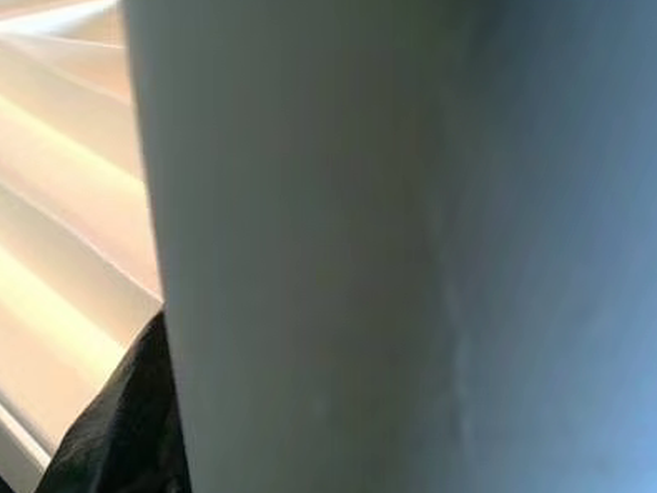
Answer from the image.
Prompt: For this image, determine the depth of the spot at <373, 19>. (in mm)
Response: 46 mm

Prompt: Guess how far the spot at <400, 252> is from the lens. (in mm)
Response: 52 mm

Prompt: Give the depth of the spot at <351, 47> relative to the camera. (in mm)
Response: 48 mm

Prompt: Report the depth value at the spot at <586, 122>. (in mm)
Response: 47 mm

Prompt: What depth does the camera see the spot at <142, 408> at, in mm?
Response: 65 mm

